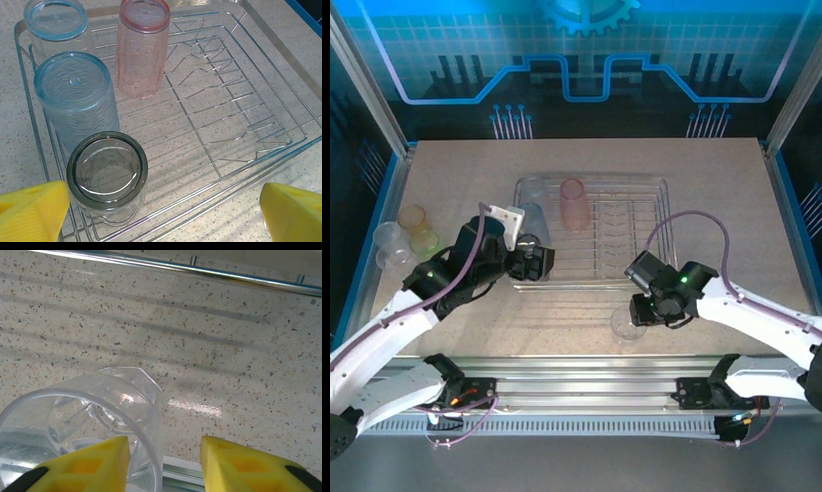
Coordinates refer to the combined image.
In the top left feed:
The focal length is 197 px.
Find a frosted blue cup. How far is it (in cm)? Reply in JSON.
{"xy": [76, 101], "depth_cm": 16.7}
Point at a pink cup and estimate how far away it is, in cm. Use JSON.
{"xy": [142, 45], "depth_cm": 24.2}
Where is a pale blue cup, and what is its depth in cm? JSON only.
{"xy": [56, 20], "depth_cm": 20.1}
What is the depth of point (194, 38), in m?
0.47
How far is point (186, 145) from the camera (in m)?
0.34
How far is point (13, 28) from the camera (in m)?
0.39
